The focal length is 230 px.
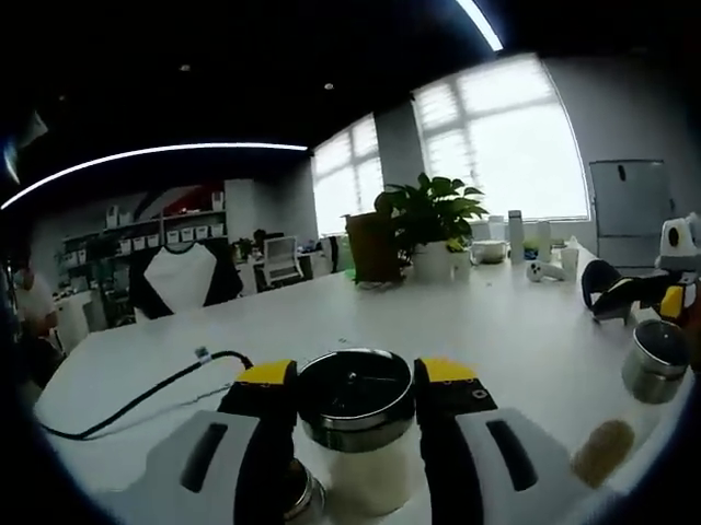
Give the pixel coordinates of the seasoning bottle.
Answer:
(357, 404)

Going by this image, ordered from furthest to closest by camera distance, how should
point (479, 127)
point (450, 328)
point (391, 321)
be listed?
point (479, 127) > point (391, 321) > point (450, 328)

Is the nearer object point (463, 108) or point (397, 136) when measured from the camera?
point (463, 108)

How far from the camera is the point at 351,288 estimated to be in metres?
0.809

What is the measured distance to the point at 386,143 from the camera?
273.5 centimetres

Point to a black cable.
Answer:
(141, 398)

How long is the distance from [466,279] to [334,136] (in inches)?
143.06

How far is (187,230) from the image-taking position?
3626 mm

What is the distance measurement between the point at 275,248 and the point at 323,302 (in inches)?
85.71

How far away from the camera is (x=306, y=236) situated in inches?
176.91

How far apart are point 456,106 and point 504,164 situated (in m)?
0.863

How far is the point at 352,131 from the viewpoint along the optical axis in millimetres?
3225

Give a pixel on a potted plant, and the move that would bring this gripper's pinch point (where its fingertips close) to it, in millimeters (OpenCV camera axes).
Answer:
[433, 219], offset (249, -184, 599)

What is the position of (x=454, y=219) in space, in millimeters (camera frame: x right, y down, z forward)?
(318, -135, 713)

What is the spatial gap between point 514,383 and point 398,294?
1.508 feet

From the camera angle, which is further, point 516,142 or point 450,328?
point 516,142

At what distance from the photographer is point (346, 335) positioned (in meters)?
0.419

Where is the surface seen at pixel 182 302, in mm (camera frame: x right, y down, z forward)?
(-656, 158, 665)

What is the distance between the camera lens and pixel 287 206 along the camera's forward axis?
483.5 cm

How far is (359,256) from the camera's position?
0.879 metres
